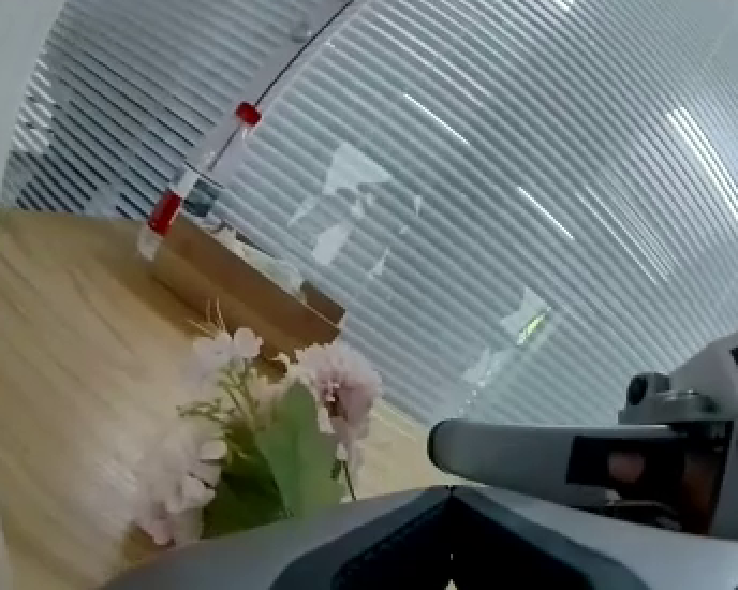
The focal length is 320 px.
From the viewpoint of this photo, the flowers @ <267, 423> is 14.4cm away.
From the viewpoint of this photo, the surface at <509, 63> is 44.1cm away.
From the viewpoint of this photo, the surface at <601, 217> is 45.7cm away.
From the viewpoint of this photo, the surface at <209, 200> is 41.6cm away.
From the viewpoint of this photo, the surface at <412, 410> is 53.0cm away.
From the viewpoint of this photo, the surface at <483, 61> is 44.5cm away.
